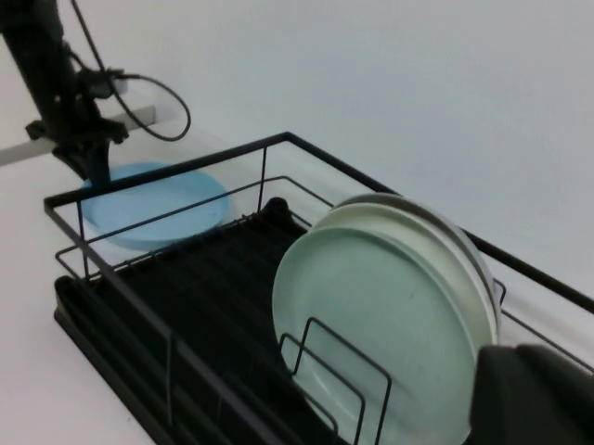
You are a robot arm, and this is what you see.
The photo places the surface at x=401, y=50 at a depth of 24 in.
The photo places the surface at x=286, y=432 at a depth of 17 in.
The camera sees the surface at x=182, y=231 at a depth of 26 in.
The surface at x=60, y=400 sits 18 in from the camera.
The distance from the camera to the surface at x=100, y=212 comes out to 25 in.
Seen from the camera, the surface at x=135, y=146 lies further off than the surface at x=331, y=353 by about 13 in.
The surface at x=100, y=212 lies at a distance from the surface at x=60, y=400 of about 10 in.
